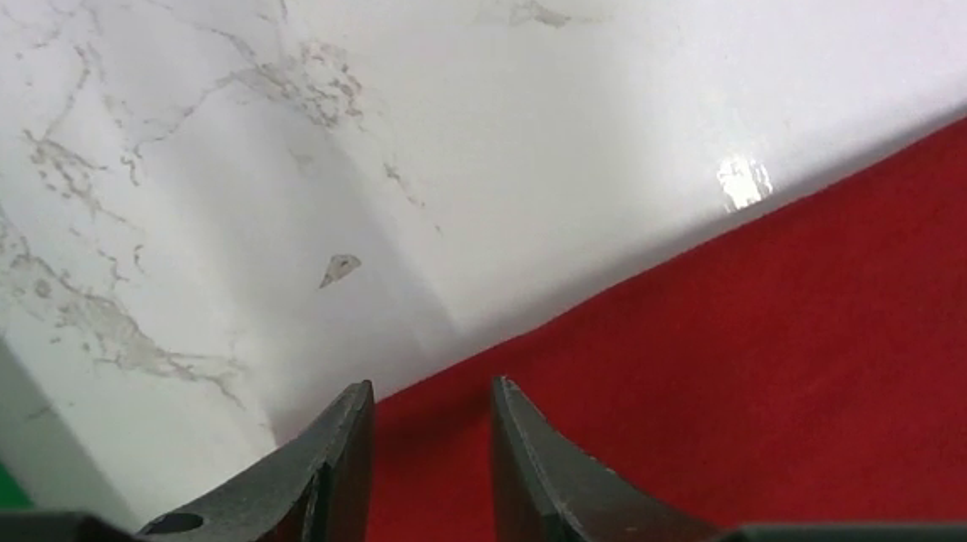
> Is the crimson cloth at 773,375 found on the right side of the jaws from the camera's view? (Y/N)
Y
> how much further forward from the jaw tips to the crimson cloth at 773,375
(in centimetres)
The fingertips would come level with the crimson cloth at 773,375 after a forward move of 1.3cm.
